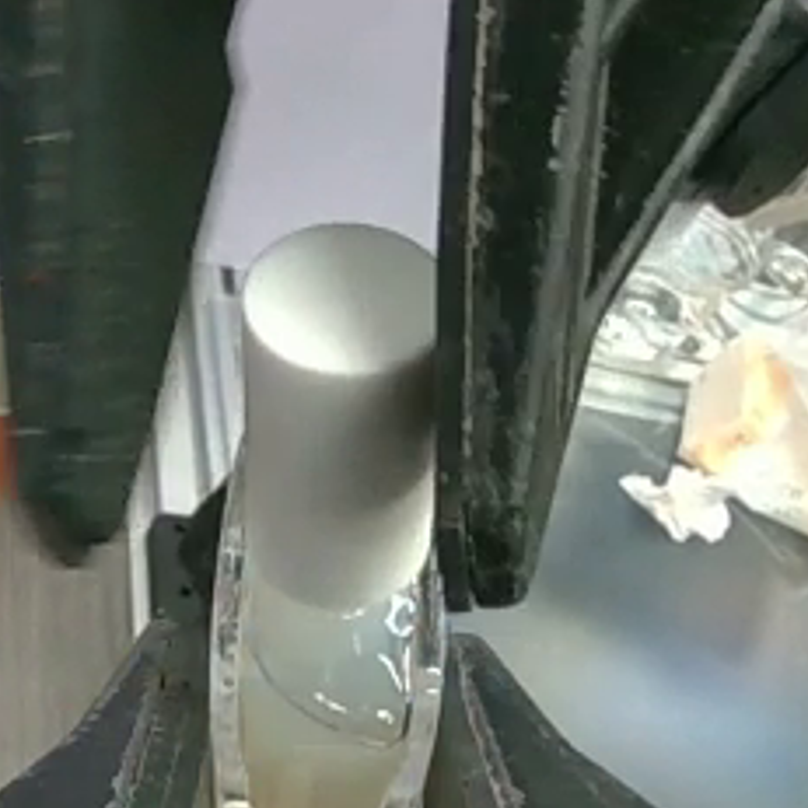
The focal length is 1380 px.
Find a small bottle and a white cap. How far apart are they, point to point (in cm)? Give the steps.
Small bottle: pixel (327, 578), depth ≈ 11.2 cm
White cap: pixel (341, 299), depth ≈ 9.9 cm
Offset in the image plane ≈ 2.1 cm
Depth offset = 11.2 − 9.9 = 1.3 cm
Total distance = √(offset in the image plane² + depth offset²) = √(2.1² + 1.3²) = 2.5 cm
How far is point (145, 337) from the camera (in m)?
0.10
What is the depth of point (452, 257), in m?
0.09
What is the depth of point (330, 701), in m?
0.12
